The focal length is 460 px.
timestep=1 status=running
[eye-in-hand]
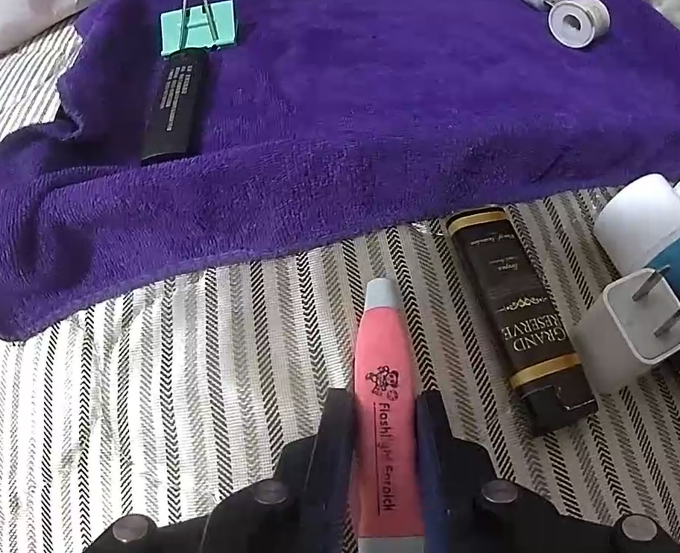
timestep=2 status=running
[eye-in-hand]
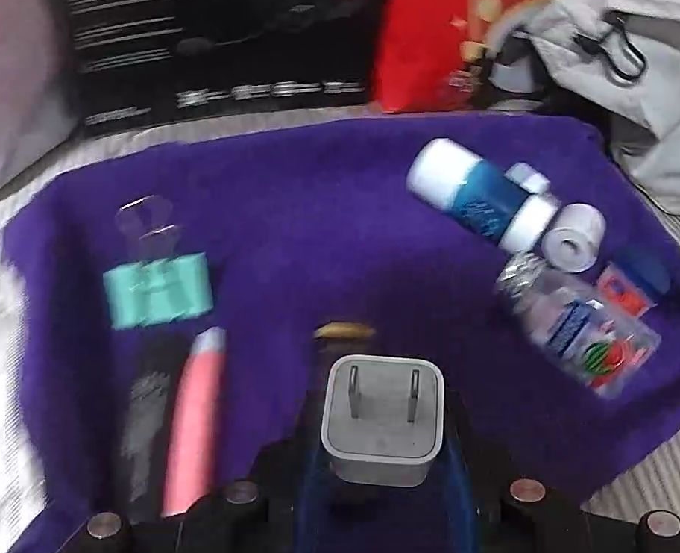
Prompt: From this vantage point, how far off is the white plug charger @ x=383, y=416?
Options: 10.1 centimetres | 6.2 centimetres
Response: 10.1 centimetres

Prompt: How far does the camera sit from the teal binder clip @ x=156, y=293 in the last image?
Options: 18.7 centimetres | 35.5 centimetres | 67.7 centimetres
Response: 18.7 centimetres

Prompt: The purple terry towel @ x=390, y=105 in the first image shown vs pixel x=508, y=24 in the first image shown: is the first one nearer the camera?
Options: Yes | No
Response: Yes

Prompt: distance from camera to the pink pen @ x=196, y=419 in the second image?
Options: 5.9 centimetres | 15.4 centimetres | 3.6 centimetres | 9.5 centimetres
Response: 15.4 centimetres

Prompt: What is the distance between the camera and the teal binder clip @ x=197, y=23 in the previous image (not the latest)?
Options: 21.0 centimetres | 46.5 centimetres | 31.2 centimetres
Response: 21.0 centimetres

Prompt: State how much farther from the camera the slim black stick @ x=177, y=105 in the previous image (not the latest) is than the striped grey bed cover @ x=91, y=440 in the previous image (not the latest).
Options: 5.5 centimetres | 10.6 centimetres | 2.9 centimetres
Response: 5.5 centimetres

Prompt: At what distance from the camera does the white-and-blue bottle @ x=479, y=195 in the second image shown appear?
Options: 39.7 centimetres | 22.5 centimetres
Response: 22.5 centimetres

